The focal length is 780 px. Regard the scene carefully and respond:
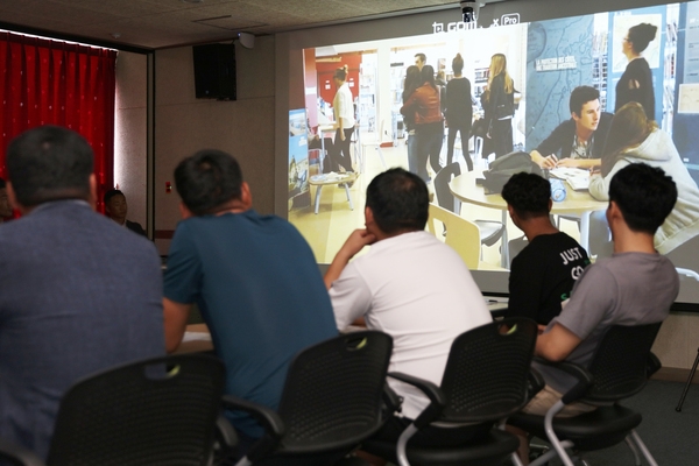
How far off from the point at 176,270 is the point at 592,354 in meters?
1.41

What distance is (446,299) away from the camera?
235cm

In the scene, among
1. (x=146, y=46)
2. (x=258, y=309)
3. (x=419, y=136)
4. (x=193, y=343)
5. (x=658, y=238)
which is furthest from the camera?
(x=146, y=46)

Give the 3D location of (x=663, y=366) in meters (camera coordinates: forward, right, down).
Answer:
(5.71, 2.29, 0.97)

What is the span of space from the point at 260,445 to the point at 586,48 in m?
4.84

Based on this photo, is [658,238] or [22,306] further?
[658,238]

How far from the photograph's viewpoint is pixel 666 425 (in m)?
4.43

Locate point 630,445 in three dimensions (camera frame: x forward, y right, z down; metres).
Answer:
(2.95, 1.06, 0.80)

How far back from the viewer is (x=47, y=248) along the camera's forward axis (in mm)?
1569

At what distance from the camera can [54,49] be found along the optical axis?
767cm

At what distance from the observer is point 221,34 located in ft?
24.5

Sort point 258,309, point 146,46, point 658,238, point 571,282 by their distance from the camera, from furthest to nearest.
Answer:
point 146,46 → point 658,238 → point 571,282 → point 258,309

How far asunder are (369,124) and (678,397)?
11.0ft

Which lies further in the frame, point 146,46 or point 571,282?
point 146,46

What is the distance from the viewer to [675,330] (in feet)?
18.7

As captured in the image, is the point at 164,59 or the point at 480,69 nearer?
the point at 480,69

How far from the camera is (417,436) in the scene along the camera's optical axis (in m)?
2.32

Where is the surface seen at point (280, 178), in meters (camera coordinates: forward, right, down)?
(7.39, -0.65, -0.51)

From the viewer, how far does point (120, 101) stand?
839 cm

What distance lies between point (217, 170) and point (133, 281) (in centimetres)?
64

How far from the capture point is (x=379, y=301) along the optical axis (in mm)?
2334

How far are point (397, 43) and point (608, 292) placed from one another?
4657 mm

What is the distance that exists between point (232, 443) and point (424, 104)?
5.16 meters
